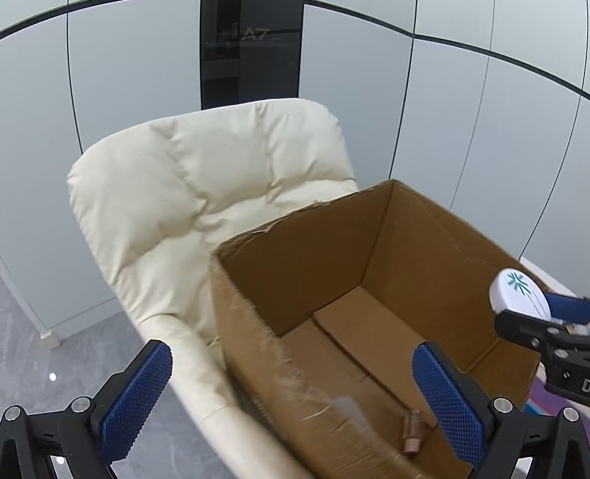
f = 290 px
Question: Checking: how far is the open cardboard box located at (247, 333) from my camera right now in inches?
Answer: 8.0 inches

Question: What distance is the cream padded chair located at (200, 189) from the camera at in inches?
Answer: 16.4 inches

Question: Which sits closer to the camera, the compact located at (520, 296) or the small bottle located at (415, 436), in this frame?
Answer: the compact

